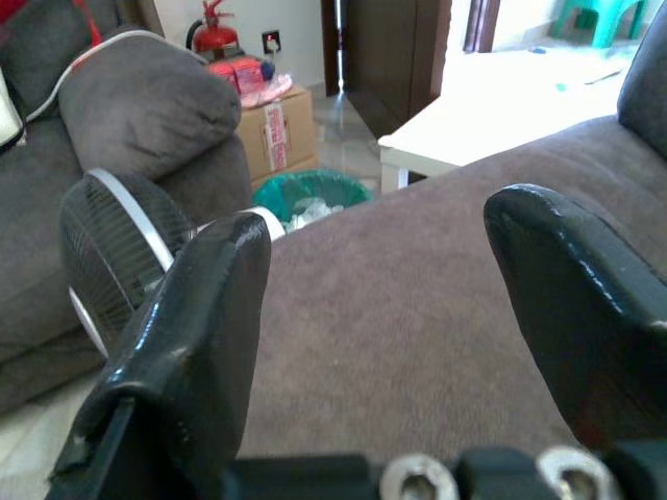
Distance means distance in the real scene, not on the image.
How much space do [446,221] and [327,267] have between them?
112 mm

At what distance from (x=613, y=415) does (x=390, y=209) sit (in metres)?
0.309

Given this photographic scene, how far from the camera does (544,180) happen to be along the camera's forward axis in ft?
1.339

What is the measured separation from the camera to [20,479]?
77.0 centimetres

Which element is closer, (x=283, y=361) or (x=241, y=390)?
(x=241, y=390)

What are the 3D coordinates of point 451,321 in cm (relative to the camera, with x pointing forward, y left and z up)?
(28.7, -8.2, -5.3)

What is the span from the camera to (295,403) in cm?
24.9

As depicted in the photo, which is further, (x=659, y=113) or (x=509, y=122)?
(x=509, y=122)

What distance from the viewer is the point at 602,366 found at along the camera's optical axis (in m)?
0.064

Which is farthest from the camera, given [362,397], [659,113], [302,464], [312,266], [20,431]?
[20,431]

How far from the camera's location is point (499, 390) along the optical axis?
0.276m

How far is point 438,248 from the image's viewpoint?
0.325 meters

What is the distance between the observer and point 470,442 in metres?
0.260

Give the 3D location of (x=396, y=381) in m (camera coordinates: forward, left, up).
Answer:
(0.261, -0.040, -0.086)

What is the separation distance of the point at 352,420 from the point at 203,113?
54.6 cm

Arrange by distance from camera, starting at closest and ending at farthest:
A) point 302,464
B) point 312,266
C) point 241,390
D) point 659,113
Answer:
1. point 302,464
2. point 241,390
3. point 312,266
4. point 659,113

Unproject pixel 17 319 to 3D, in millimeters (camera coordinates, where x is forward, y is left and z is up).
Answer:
(649, 490, -118)

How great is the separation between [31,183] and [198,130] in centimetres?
31.0

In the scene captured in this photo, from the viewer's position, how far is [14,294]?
0.629 metres

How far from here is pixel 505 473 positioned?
0.047 meters

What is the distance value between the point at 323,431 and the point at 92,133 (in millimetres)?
624

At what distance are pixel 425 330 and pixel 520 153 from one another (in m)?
0.280

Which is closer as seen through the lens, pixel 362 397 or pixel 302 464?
pixel 302 464
